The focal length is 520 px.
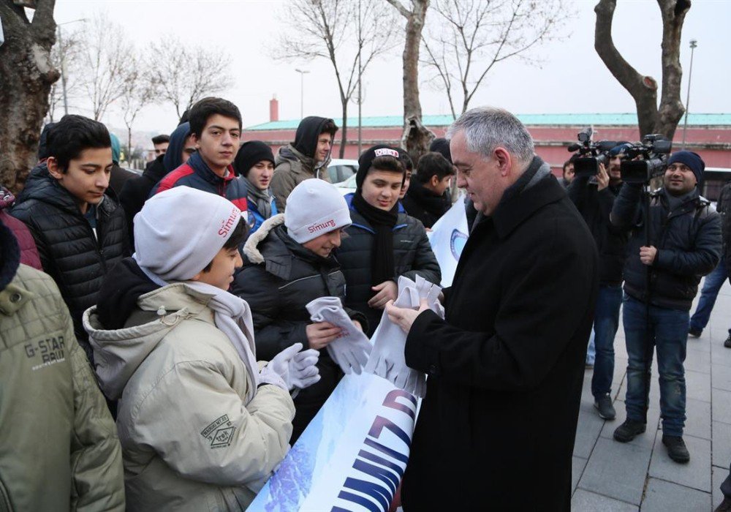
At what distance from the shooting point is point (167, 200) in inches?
59.3

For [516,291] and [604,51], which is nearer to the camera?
[516,291]

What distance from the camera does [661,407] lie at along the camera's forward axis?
147 inches

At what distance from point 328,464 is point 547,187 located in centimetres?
120

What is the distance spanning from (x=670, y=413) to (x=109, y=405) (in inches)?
141

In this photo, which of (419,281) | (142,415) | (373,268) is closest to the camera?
(142,415)

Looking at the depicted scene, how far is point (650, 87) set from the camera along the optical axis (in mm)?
9250

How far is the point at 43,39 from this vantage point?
5.98 metres

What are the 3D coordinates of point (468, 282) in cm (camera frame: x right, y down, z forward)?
(36, 9, 181)

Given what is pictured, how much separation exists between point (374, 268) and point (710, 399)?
11.9ft

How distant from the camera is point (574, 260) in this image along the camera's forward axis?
159cm

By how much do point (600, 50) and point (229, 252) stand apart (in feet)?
32.8

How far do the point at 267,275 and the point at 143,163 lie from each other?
39691mm

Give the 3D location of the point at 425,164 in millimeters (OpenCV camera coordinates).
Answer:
(549, -846, 4809)

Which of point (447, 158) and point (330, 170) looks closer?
point (447, 158)

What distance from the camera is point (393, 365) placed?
1996 millimetres

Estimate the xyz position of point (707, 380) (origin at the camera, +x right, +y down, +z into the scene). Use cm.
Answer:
(331, 121, 506)

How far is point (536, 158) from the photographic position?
1.83 metres

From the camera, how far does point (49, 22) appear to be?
6.04m

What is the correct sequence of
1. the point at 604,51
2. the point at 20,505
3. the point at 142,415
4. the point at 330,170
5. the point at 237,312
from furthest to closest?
the point at 330,170 → the point at 604,51 → the point at 237,312 → the point at 142,415 → the point at 20,505

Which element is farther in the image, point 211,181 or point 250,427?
point 211,181

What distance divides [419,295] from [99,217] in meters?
1.78

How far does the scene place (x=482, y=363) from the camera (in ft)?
5.32
